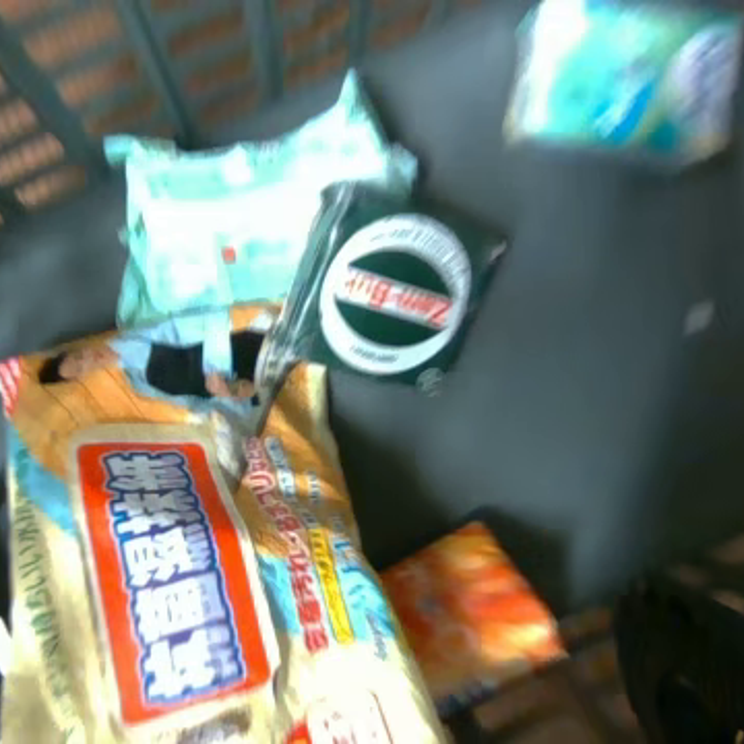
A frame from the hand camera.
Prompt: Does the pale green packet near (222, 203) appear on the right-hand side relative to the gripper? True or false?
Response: False

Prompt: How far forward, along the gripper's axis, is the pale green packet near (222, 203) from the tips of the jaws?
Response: 16.5 centimetres

